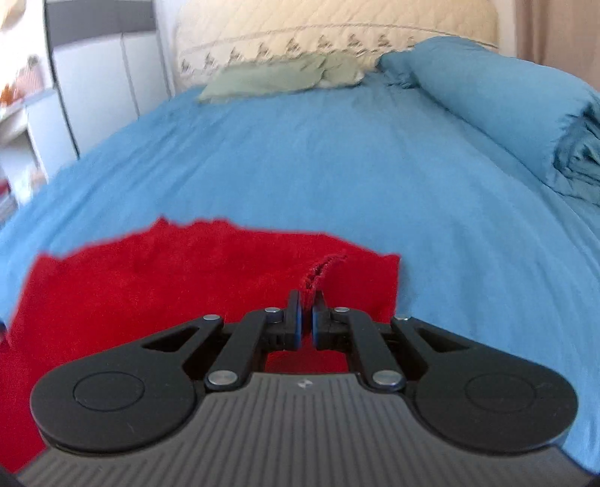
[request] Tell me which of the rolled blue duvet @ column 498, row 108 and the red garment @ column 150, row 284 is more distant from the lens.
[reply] The rolled blue duvet
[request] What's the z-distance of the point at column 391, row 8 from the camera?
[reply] 1031 mm
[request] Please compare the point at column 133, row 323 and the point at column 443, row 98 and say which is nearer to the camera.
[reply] The point at column 133, row 323
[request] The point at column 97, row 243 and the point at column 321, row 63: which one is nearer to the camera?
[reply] The point at column 97, row 243
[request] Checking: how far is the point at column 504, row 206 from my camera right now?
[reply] 309 mm
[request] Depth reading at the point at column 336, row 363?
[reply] 152 mm
